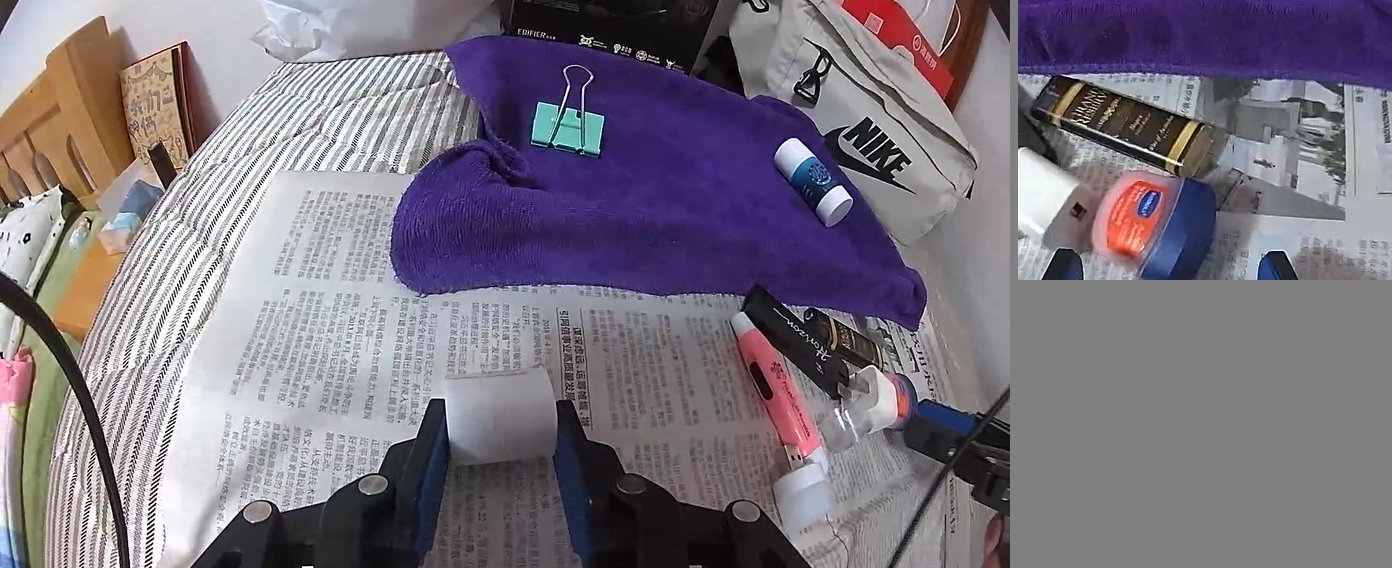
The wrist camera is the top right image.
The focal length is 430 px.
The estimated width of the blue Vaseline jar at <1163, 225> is 3.8cm.
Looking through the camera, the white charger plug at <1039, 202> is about 13.5cm away.
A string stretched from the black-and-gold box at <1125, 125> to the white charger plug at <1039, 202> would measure 4.7cm.
